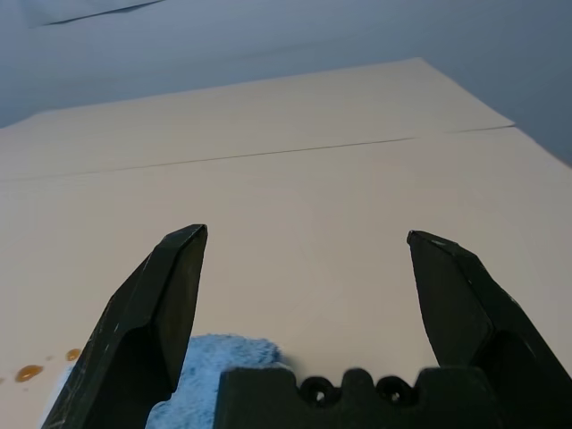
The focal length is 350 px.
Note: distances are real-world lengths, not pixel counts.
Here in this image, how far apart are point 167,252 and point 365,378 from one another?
58mm

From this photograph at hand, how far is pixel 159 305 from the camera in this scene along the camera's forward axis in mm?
77

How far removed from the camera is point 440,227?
0.250 metres

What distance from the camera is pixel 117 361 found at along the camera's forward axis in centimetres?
6.6

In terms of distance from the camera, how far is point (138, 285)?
3.24 inches

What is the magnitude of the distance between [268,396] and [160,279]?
4.0 centimetres

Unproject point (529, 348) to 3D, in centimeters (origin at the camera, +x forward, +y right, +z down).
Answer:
(7.2, 5.2, 2.8)

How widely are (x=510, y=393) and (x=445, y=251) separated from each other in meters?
0.038

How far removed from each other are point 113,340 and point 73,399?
12 millimetres

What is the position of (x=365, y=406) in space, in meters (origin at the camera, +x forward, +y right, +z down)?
(0.057, 0.014, 0.031)

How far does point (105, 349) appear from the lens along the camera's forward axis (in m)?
0.067

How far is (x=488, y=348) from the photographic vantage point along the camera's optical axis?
81mm

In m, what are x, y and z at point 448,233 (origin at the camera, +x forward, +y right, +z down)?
(0.243, 0.116, 0.014)

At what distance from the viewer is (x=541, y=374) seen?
69 millimetres

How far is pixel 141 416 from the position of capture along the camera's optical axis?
0.075 meters

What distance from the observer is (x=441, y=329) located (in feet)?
0.329

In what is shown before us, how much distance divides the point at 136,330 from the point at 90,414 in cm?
1.6

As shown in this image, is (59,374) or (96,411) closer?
(96,411)
